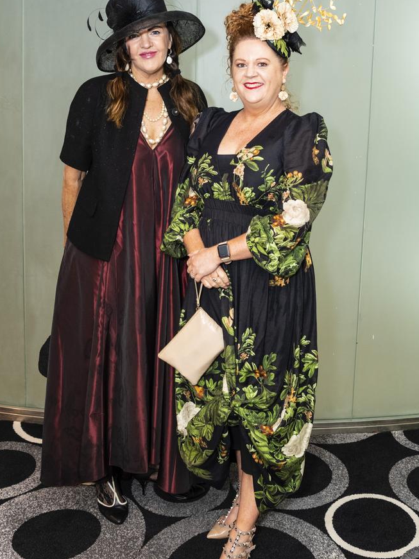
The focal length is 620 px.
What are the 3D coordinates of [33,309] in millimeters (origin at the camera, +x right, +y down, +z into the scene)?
(-823, 141, 2878)

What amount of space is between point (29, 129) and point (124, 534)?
1.72m

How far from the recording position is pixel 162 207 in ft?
6.72

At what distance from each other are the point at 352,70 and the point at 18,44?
4.70 feet

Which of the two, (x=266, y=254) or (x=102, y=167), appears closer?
(x=266, y=254)

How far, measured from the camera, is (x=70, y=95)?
8.67 feet

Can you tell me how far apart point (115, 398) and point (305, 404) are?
0.67 meters

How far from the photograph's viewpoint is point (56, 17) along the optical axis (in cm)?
259

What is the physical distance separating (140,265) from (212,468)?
70 centimetres

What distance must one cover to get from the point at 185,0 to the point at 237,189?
47.0 inches

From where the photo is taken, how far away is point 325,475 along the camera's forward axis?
246 cm

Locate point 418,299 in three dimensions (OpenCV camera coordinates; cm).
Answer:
(98, 9, 288)

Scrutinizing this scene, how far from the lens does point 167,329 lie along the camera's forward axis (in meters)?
2.10

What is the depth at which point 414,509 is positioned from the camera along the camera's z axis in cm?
224

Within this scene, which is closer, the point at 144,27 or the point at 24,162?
the point at 144,27

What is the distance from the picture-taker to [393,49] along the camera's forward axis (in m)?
2.62

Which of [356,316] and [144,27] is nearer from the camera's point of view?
[144,27]

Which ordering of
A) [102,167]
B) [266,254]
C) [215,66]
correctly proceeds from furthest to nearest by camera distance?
1. [215,66]
2. [102,167]
3. [266,254]

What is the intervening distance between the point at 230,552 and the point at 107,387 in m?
0.68

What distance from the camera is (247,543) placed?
188cm

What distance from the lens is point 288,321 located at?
1.79 meters

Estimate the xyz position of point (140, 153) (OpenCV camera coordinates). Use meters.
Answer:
(-0.22, -0.41, 2.01)

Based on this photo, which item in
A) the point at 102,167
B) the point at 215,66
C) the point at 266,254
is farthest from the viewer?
the point at 215,66
